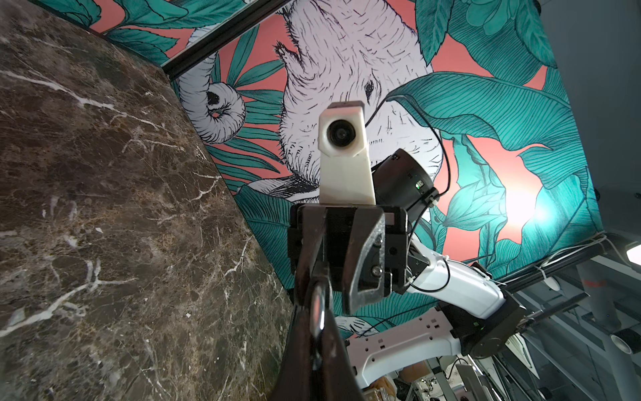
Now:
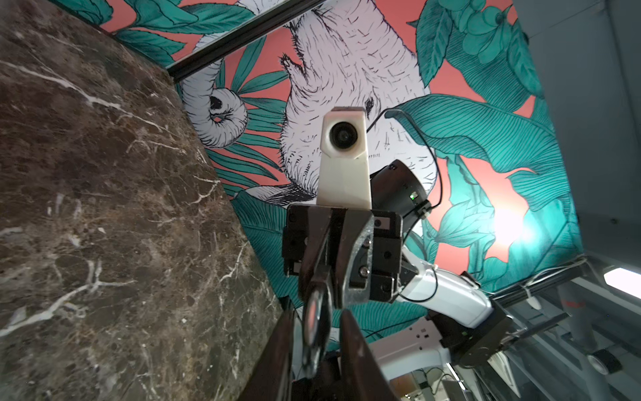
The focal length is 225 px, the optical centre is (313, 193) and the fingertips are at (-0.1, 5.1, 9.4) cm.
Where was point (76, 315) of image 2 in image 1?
[76, 314]
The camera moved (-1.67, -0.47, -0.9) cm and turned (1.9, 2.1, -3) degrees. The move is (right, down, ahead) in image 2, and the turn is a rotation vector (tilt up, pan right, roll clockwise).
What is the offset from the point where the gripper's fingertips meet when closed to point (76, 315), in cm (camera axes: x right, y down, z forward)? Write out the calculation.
Match in image 1: (76, 314)
Lens distortion: small
Without the rotation = (76, 314) rotated by (-1.9, -2.1, 3) degrees = (47, 315)
Shift in x = 47 - 76 = -29 px
Pixels from centre = 47 - 313 = -266 px
Depth = (focal length · move right - pixels from centre · move ahead) / shift = (225 · (-1.67) - (-266) · (-0.9)) / (-29) = (-375.75 - 239.4) / (-29) = -615.15 / (-29) = 21.2 cm
Right of the camera ≈ -22.4 cm
Down from the camera ≈ 10.8 cm
From the fingertips = (right, down, depth) - fingertips = (-22.4, 10.8, 21.2) - (-0.1, 5.1, 9.4) = (-22.3, 5.7, 11.8) cm
Would closing now pinch that exact spot? no
